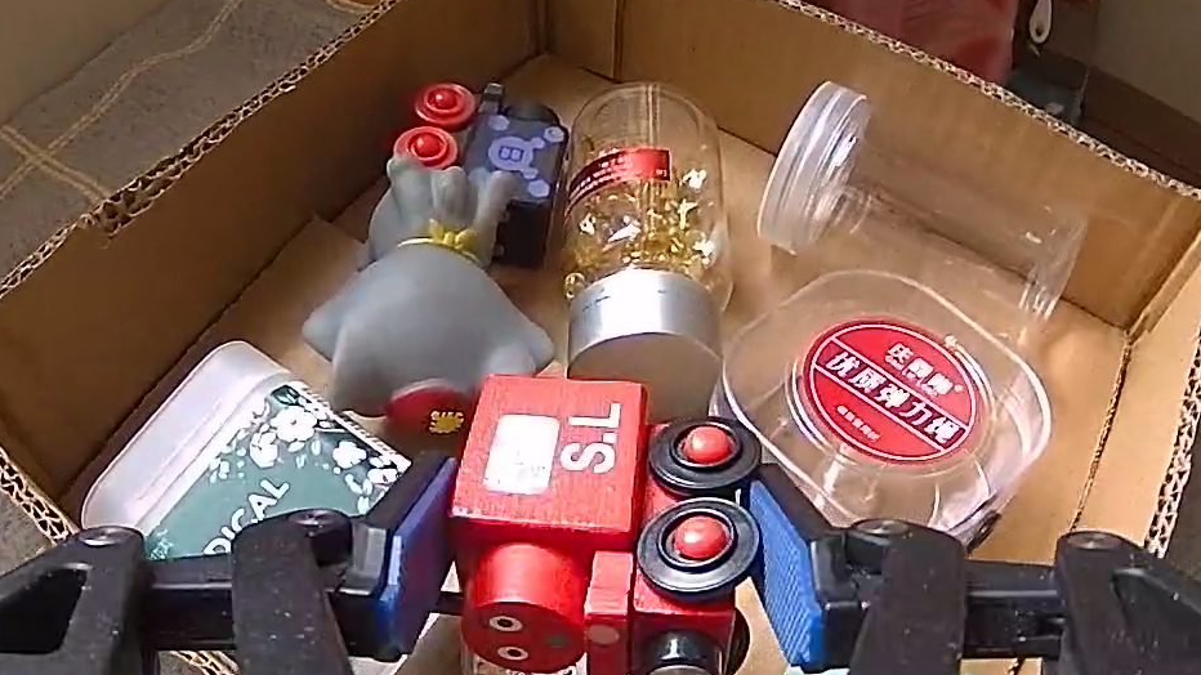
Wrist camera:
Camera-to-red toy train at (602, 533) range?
About 12.4 centimetres
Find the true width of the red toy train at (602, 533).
About 4.1 centimetres
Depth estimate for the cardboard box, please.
About 26.7 centimetres
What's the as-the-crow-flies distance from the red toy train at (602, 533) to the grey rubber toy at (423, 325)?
About 10.9 centimetres
